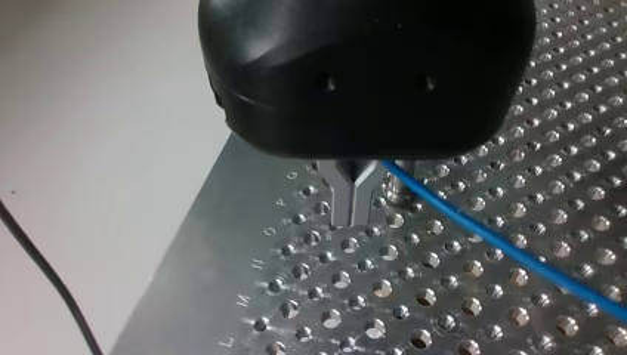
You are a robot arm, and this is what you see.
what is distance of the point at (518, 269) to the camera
About 0.215 metres.
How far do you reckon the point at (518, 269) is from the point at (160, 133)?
Roughly 0.228 metres in a straight line.
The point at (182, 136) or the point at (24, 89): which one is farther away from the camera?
The point at (24, 89), I'd say.
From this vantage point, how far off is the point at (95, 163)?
Around 0.283 metres.
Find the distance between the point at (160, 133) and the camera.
That's 0.297 metres.
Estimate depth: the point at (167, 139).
Approximately 0.293 metres.
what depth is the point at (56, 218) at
I'd estimate 0.258 metres.
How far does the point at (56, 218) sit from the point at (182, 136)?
Close to 0.087 metres.
